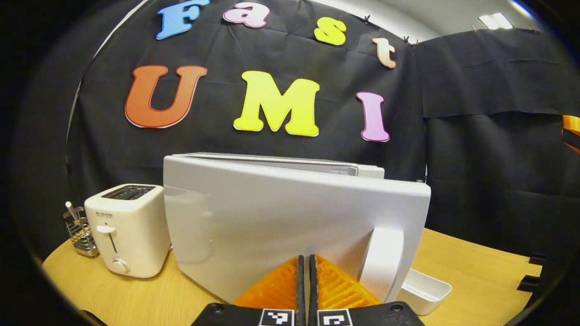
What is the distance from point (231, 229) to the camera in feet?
0.567

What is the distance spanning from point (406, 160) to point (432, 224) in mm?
432

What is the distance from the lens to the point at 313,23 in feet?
2.496

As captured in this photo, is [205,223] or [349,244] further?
[205,223]

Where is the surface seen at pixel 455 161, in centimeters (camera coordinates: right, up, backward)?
(86.8, 2.3, -77.7)

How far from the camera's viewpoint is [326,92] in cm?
80.4

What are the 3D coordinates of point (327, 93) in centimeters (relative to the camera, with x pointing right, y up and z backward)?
(15.4, 34.6, -80.3)

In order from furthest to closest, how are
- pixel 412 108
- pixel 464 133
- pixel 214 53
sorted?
pixel 412 108 → pixel 464 133 → pixel 214 53

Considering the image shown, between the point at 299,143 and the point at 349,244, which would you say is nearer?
the point at 349,244

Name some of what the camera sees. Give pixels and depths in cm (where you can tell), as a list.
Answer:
- wire holder (79, 233)
- microwave door (294, 219): 14.6 cm
- door handle (382, 262): 9.9 cm
- white toaster (128, 228)

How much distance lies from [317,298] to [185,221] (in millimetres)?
193

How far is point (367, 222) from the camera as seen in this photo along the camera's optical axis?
125 mm

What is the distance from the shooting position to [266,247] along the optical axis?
157 mm

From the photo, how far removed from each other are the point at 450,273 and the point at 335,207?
402 mm

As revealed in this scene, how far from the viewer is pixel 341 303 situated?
0.244 ft

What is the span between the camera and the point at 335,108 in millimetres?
813

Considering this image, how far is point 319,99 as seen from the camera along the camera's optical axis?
793 millimetres

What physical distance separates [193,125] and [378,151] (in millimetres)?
801
